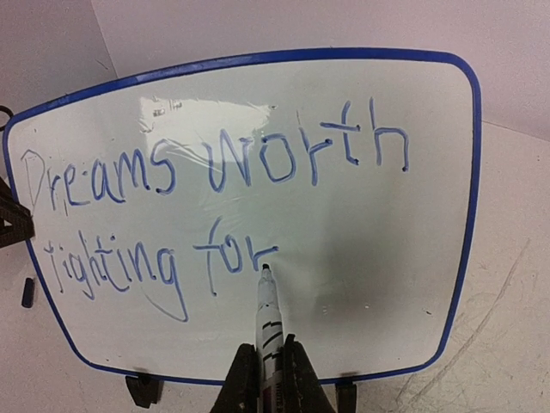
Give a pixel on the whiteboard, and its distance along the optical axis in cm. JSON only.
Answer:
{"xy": [381, 259], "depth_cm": 15.0}

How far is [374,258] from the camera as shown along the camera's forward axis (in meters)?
0.150

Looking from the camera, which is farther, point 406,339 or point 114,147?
point 406,339

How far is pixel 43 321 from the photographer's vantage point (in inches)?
10.12

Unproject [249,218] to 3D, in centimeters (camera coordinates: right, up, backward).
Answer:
(-0.9, -0.6, -14.8)

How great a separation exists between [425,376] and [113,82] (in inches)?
11.77

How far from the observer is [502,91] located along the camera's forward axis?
379 millimetres

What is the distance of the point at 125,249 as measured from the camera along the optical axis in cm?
16.0

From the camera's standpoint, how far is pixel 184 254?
0.158 m

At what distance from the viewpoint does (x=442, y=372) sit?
19.1cm

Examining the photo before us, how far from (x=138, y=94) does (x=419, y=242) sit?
166mm

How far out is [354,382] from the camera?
0.184 m

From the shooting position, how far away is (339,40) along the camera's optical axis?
0.456m

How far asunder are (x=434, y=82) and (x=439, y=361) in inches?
8.46

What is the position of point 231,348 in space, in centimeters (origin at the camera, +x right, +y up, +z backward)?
(-2.4, -9.1, -17.6)

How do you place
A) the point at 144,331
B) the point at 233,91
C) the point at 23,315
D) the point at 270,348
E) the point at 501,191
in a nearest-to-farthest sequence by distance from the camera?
the point at 270,348, the point at 233,91, the point at 144,331, the point at 23,315, the point at 501,191

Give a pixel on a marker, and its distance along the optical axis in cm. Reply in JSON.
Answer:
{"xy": [267, 313], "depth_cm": 10.6}

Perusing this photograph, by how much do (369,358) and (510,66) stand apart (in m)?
0.502
